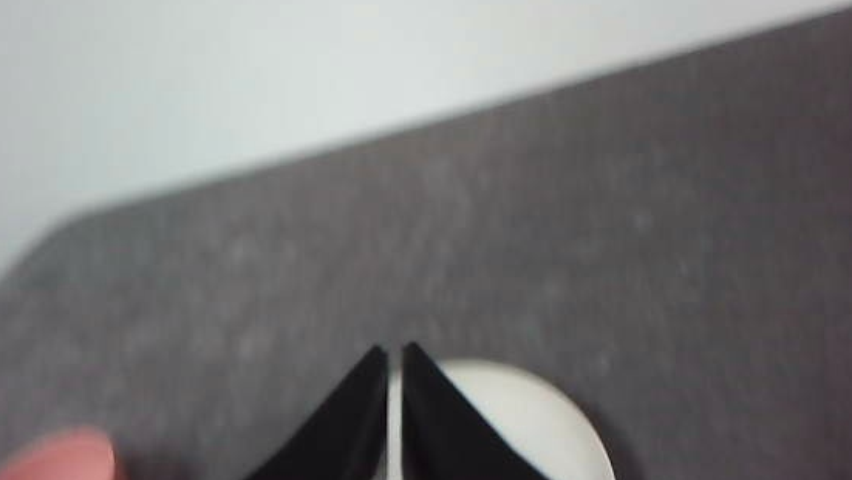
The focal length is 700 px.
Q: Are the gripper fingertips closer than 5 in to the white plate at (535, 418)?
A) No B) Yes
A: A)
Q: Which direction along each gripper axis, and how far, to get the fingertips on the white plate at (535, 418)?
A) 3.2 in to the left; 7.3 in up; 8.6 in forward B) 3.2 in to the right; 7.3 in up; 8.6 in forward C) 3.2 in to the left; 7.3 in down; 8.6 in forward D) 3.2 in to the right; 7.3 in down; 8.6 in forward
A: D)
